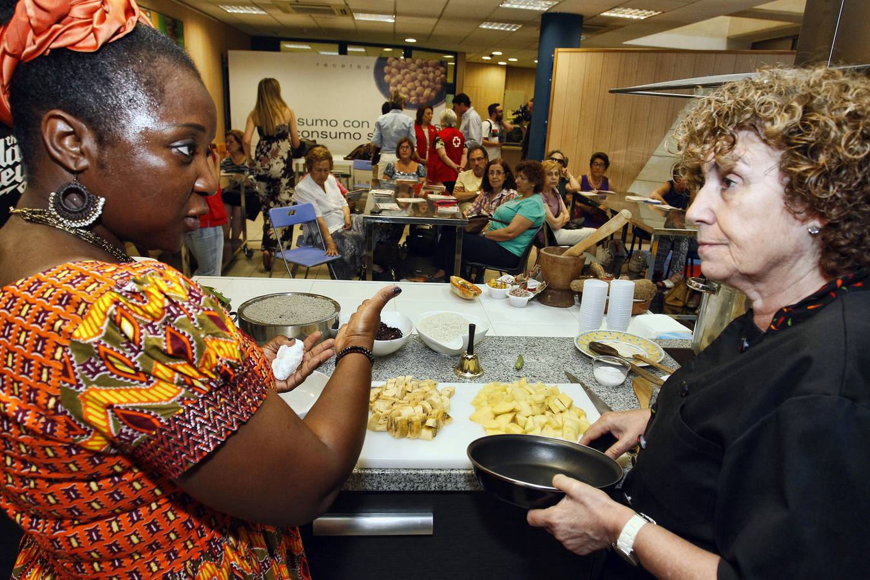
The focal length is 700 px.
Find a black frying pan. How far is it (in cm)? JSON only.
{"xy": [537, 468], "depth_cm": 130.3}
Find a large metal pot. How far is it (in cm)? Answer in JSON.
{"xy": [285, 330], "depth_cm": 161.6}
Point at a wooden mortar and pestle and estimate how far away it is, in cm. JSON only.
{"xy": [571, 263], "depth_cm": 213.0}
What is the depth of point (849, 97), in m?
0.98
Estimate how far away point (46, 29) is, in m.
0.86
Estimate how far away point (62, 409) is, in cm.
81.9
